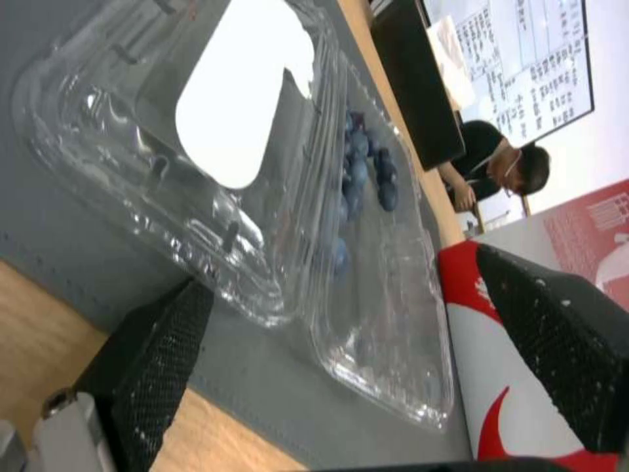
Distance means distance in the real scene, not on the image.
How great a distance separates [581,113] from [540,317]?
311.9 cm

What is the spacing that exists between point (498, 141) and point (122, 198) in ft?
6.86

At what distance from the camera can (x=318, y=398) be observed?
0.522ft

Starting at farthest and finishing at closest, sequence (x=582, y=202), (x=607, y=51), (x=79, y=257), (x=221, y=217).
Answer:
(x=607, y=51) > (x=582, y=202) > (x=221, y=217) > (x=79, y=257)

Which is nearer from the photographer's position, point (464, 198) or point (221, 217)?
point (221, 217)

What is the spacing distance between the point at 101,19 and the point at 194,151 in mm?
52

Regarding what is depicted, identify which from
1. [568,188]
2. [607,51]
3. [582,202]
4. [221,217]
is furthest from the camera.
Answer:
[568,188]

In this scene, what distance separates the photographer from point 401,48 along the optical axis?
1.770 feet

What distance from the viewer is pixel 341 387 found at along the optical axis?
0.587 ft

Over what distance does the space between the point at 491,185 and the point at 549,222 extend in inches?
64.89

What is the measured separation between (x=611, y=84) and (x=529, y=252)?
9.012 feet

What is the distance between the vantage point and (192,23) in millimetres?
148

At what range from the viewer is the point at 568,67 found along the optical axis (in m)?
2.25

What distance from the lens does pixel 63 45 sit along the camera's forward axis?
0.317ft

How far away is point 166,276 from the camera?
0.349 feet

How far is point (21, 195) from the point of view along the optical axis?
0.08 meters

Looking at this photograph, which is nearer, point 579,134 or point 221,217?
point 221,217

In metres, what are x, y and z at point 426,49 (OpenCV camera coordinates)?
(0.188, -0.238, 0.530)

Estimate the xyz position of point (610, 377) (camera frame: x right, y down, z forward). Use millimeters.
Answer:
(61, 21, 65)

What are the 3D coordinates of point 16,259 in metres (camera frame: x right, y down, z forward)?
(-0.072, 0.004, 0.075)

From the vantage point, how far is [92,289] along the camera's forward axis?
8.7 cm

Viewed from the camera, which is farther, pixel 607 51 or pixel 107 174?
pixel 607 51

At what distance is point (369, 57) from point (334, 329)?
1.308 feet
